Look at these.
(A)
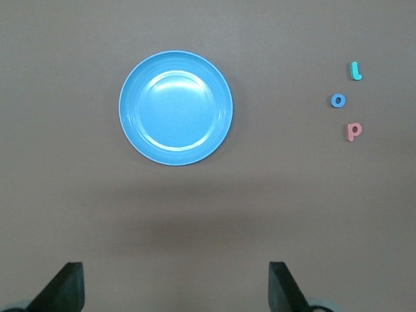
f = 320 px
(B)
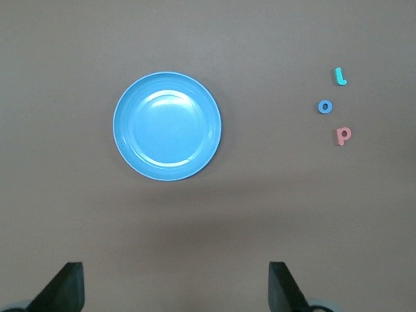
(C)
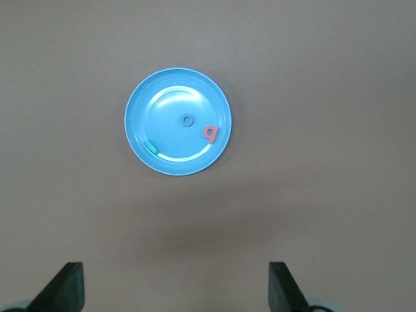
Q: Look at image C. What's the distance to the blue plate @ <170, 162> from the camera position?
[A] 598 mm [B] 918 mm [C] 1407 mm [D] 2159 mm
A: [A] 598 mm
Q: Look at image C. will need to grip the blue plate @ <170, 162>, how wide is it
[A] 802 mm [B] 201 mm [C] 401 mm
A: [B] 201 mm
